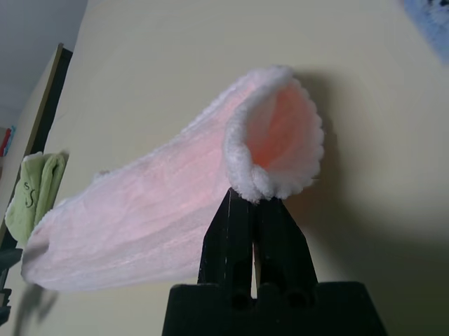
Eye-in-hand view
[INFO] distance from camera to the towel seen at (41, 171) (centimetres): 51.3
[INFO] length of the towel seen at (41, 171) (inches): 6.8
